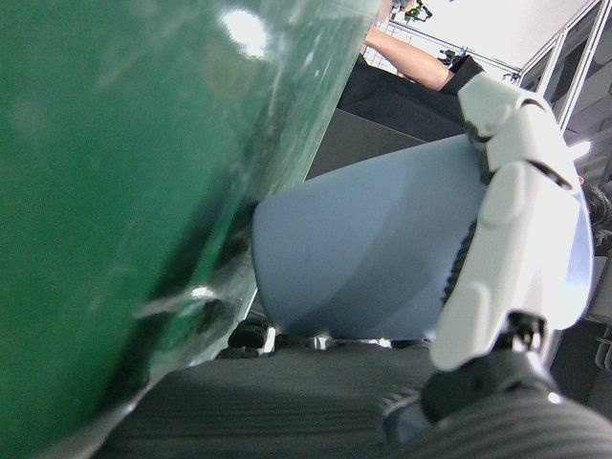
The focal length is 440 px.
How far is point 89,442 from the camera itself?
9.1cm

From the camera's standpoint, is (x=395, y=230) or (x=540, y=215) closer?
(x=540, y=215)

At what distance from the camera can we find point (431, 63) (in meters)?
1.244

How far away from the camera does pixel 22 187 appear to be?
1.59 inches

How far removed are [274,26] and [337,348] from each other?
0.237ft

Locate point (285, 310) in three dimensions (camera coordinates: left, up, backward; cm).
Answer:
(0.6, -2.3, -13.0)

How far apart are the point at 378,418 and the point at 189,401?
0.035 metres

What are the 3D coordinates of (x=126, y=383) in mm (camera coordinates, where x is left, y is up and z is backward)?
(40, -34, -99)

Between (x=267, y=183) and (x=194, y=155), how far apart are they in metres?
0.079

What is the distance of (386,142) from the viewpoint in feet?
1.912

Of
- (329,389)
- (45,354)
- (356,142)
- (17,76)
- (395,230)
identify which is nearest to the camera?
(17,76)

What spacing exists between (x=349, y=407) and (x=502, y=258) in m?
0.035

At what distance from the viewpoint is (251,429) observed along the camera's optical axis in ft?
0.239

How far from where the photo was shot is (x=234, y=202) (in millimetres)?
121

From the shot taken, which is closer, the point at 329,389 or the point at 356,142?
the point at 329,389

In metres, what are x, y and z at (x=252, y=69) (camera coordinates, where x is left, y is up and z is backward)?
(0.010, 0.031, -0.085)

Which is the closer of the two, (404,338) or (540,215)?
(540,215)

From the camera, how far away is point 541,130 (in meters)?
0.085

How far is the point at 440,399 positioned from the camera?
0.070 meters

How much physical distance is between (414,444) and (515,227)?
3.8cm

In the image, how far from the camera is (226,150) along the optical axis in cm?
9.2

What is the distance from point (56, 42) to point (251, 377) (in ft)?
0.226

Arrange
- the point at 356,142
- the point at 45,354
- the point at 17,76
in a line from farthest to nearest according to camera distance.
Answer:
the point at 356,142 > the point at 45,354 > the point at 17,76
